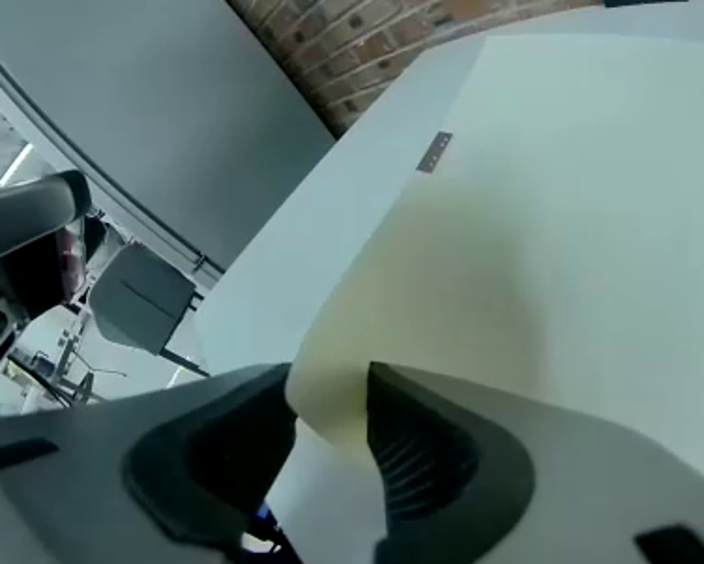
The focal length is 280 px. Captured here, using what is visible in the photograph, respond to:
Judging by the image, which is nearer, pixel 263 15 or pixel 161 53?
pixel 161 53

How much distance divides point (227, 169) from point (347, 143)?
15.21 inches

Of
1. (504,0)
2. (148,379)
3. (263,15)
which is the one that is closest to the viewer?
(504,0)

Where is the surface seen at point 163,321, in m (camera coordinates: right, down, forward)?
(-0.834, 0.201, 1.134)

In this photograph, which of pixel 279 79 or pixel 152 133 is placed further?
pixel 279 79

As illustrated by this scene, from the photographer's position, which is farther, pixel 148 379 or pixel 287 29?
pixel 148 379

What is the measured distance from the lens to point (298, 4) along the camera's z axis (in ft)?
1.48

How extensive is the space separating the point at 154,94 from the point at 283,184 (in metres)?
0.39

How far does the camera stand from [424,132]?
0.894 feet

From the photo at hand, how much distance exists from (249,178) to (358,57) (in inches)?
15.74

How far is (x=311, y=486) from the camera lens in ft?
0.48

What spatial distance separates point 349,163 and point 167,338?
4.110ft

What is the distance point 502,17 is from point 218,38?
2.029ft

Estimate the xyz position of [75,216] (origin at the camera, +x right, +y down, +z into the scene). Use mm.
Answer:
(-127, -25, 95)

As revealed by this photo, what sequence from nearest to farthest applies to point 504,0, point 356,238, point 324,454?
point 324,454, point 356,238, point 504,0

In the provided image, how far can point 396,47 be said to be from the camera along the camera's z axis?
457 mm

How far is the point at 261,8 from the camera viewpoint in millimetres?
501

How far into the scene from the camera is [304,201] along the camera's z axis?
1.122 ft

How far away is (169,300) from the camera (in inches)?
44.82

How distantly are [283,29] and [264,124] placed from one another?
0.883ft

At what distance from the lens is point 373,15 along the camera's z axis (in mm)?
409

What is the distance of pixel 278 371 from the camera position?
9.8 cm

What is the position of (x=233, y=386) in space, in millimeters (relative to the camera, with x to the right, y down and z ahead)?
(-35, 32, 80)
